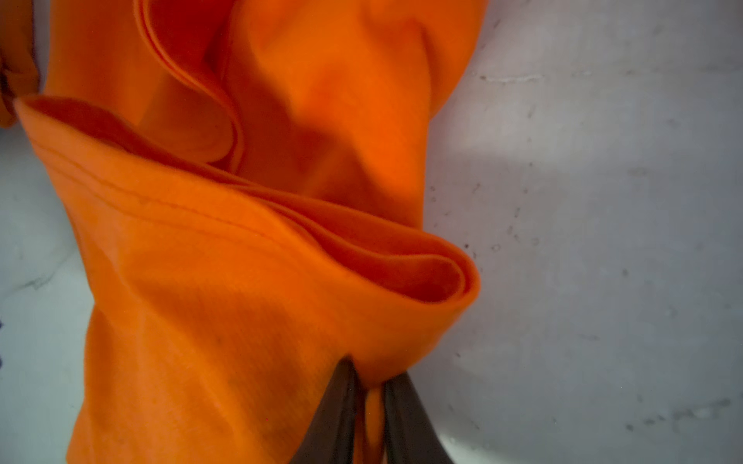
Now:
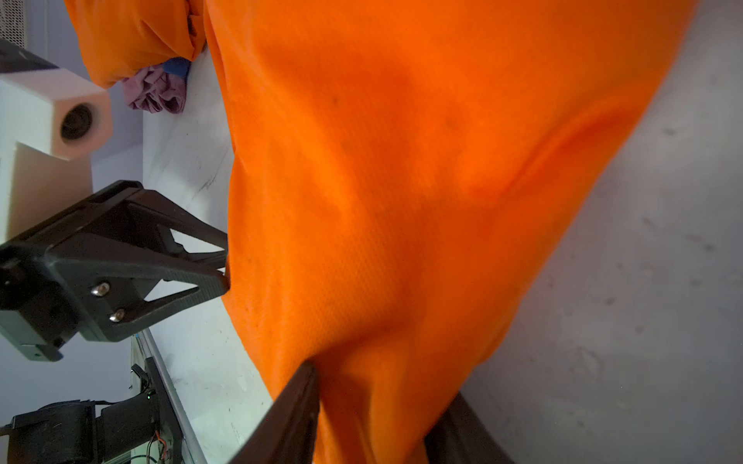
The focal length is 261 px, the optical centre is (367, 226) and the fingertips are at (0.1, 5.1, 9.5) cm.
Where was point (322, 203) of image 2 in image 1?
[214, 414]
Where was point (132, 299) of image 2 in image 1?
out of view
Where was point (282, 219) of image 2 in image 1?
[167, 414]
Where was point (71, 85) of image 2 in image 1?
out of view
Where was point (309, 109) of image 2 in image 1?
[193, 343]
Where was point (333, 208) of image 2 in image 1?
[225, 423]
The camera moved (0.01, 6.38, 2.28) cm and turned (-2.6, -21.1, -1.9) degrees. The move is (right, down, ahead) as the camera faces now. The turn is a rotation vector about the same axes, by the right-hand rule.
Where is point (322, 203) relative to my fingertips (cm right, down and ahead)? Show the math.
Match in image 1: (214, 414)
Lens distortion: small, but non-square pixels can throw off triangulation
Estimated depth ≈ 8.2 cm
Right of the camera = (x - centre x) * depth / focal length = (322 - 367) * 8.2 / 261 = -1.4 cm
Down from the camera = (y - centre y) * depth / focal length = (203 - 226) * 8.2 / 261 = -0.7 cm
From the fingertips = (right, down, depth) - fingertips = (-1.4, -0.7, 8.2) - (0.1, 5.1, 9.5) = (-1.5, -5.8, -1.3) cm
Between the fingers? no
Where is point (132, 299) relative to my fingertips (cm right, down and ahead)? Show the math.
Match in image 1: out of view, so can't triangulate
Estimated depth ≈ 16.4 cm
Right of the camera ≈ -14.8 cm
Down from the camera ≈ 4.3 cm
From the fingertips = (right, down, depth) - fingertips = (-14.8, 4.3, 16.4) - (0.1, 5.1, 9.5) = (-14.9, -0.8, 6.9) cm
Between the fingers? no
